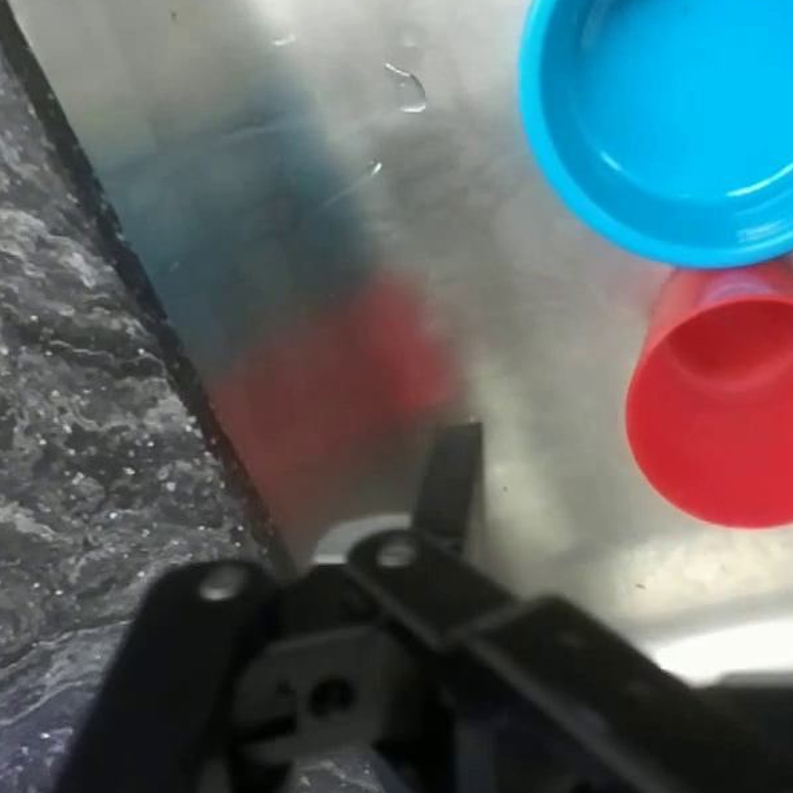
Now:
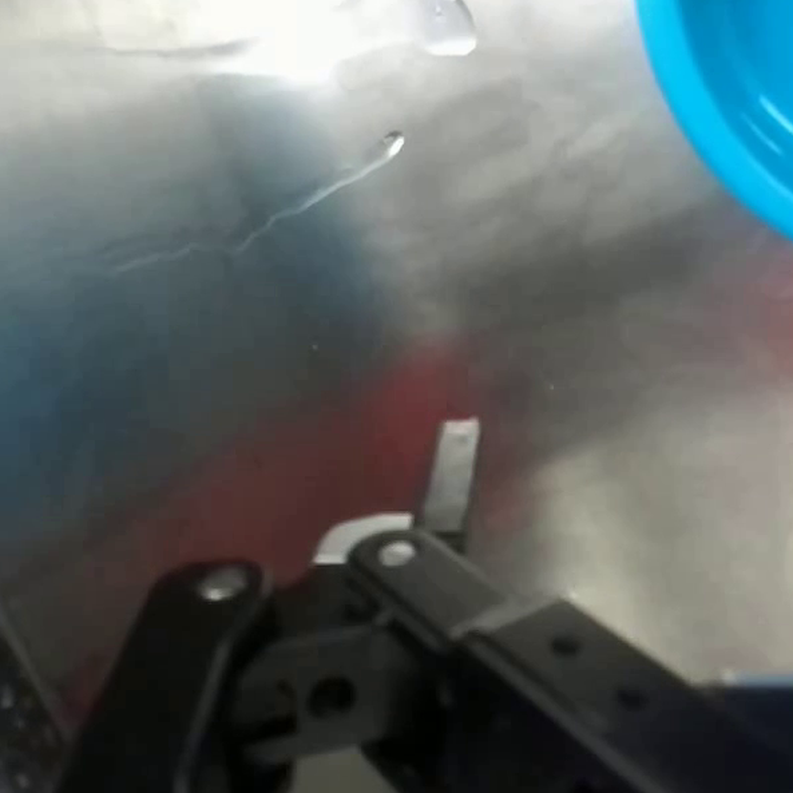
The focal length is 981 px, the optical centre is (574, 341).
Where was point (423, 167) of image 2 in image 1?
[394, 181]
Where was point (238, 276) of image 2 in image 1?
[290, 251]
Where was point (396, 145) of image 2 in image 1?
[377, 168]
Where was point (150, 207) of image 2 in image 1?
[247, 216]
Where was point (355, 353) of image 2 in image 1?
[353, 295]
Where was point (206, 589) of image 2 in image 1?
on the gripper
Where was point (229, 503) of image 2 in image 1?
[296, 381]
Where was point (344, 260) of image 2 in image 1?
[346, 238]
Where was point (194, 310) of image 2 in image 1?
[271, 274]
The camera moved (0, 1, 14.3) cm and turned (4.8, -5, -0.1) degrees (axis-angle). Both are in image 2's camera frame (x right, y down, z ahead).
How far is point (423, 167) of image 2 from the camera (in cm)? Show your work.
Match in image 1: (394, 181)
Lens distortion: small
Corrected for the turn = (394, 181) rotated by (-4.8, 5, 0.1) degrees = (483, 266)
Disparity in y = 266 - 167 = 99 px
Pixels from centre = 266 - 341 = -75 px
Depth = (focal length * move down - pixels from centre * move ahead) / disparity = (981 * 1 - (-75) * 14.3) / 99 = (981 - (-1072.5)) / 99 = 2053.5 / 99 = 20.7 cm
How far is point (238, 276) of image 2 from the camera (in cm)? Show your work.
Match in image 1: (290, 251)
Lens distortion: small
Corrected for the turn = (290, 251) rotated by (-4.8, 5, 0.1) degrees = (382, 334)
Disparity in x = 382 - 238 = 144 px
Pixels from centre = 382 - 574 = -192 px
Depth = (focal length * move right - pixels from centre * move ahead) / disparity = (981 * 0 - (-192) * 14.3) / 144 = (0 - (-2745.6)) / 144 = 2745.6 / 144 = 19.1 cm
